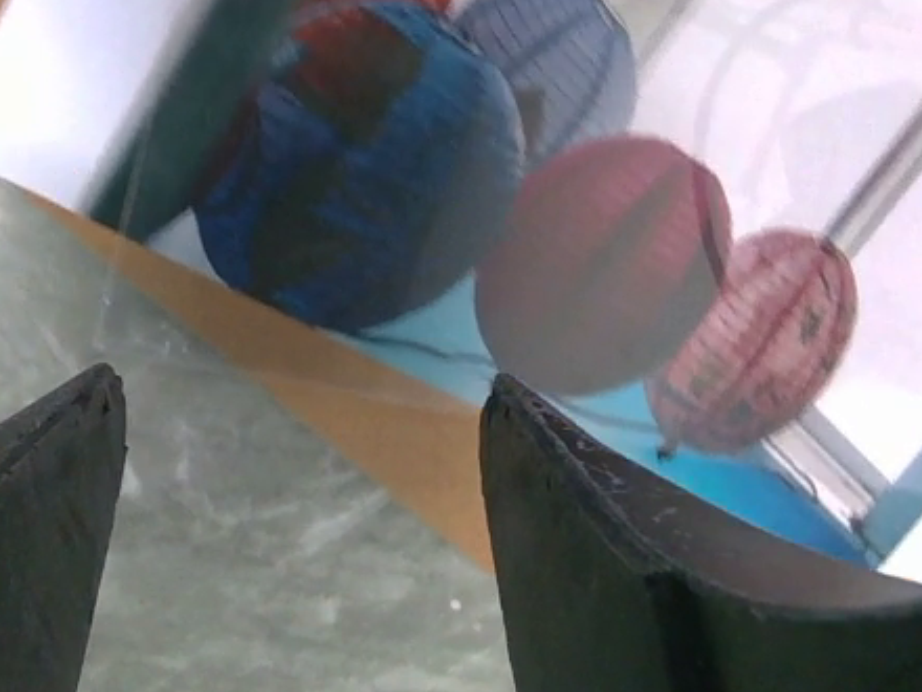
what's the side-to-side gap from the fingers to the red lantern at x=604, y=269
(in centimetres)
right by 6.5 cm
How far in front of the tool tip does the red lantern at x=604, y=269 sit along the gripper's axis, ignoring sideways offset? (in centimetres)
5.0 cm
